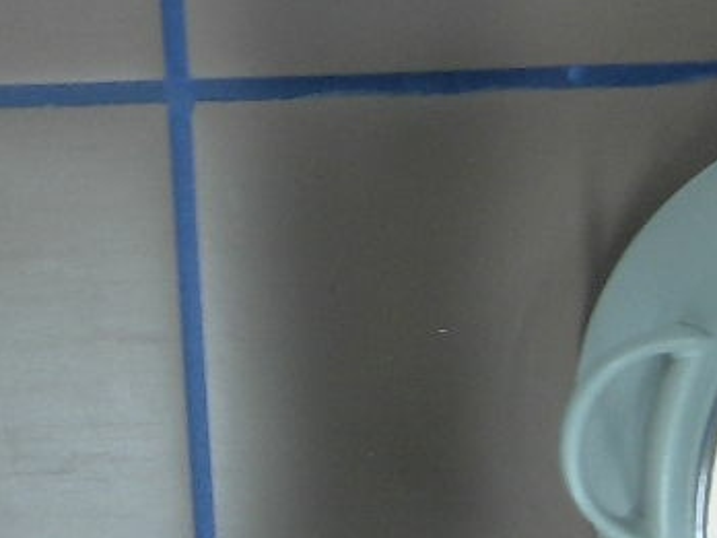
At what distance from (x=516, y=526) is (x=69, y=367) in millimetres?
212

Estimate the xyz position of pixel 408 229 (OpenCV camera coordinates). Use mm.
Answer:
(21, -17, 413)

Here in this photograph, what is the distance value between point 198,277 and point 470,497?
0.514 feet

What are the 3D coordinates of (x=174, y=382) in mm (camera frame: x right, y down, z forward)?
(-81, 50, 415)

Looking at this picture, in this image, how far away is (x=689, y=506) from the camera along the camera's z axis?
0.988 feet

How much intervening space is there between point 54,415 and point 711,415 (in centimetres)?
26.8

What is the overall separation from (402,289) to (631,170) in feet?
0.354

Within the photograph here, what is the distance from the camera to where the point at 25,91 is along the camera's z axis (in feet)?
1.287

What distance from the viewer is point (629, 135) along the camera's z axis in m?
0.414

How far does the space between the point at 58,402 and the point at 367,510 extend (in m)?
0.146

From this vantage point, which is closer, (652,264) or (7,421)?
(652,264)

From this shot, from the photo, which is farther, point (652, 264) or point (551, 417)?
point (551, 417)

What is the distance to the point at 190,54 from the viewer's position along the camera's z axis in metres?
0.396

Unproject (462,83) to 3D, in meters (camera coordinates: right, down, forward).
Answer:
(0.043, -0.077, 0.406)

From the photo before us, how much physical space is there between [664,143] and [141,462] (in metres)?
0.264

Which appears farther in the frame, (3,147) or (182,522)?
(182,522)

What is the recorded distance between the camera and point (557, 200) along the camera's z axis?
41.6 cm

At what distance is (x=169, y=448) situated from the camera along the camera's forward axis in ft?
1.374

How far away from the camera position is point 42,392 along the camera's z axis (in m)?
0.411

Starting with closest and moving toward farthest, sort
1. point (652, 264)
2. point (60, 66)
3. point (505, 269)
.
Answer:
point (652, 264) < point (60, 66) < point (505, 269)

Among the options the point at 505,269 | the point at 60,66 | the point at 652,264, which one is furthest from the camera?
the point at 505,269

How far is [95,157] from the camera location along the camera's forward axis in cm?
39.8

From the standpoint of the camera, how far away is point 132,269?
406mm
